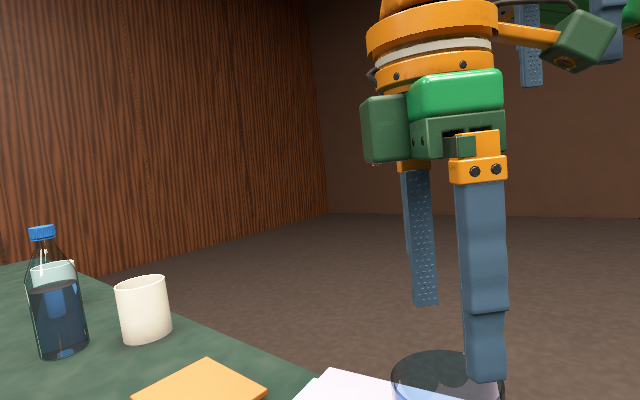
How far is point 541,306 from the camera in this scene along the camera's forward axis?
2.190 m

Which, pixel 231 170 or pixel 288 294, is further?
pixel 231 170

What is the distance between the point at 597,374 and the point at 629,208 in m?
3.350

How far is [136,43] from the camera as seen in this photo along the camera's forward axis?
4390 mm

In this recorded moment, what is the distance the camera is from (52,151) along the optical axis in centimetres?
377.4

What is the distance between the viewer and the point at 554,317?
2043 millimetres

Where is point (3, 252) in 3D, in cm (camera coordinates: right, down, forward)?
(-299.1, 49.6, 348.6)

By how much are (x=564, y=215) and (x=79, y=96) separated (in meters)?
5.661

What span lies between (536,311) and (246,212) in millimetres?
4160

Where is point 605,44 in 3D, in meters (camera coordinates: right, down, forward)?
(0.148, -0.081, 0.192)

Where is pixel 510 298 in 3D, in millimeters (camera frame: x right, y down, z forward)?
(1212, 627, 2347)

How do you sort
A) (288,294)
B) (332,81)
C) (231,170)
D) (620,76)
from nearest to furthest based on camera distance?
(288,294) → (620,76) → (231,170) → (332,81)

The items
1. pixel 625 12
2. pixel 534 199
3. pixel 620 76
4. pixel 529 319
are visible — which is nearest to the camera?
pixel 625 12

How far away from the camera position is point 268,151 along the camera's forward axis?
5.855 m

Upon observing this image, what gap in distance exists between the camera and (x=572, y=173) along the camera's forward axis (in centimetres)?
427.9

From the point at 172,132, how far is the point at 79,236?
1619mm

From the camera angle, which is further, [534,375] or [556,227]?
[556,227]

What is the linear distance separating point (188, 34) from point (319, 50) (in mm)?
2403

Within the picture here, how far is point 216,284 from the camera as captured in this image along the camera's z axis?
10.930ft

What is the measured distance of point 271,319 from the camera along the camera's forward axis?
2443 mm

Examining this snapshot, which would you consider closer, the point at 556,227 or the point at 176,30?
the point at 556,227

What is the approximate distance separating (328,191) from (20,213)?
4502 mm

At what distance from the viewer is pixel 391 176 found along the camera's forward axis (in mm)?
5909
